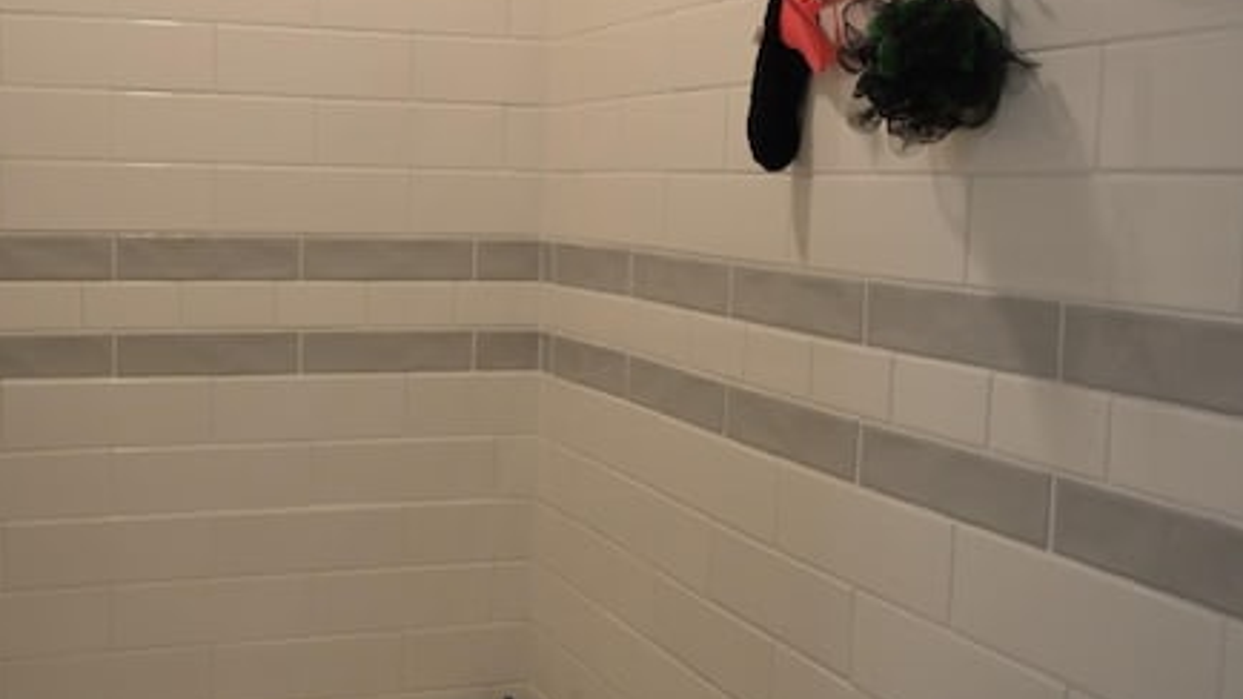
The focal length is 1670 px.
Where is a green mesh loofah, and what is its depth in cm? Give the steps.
Pixel: (929, 64)
Edges: (854, 90), (1006, 38)
Size in the image = sqrt((1006 - 854)^2 + (90 - 38)^2) = 161 px
Real size ≈ 14.7 cm
Distance = focal length * real size / size in the image = 1670 * 14.7 / 161 = 152.5 cm
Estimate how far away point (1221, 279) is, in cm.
135.2
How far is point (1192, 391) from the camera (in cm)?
137.5
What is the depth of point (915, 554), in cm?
165.9
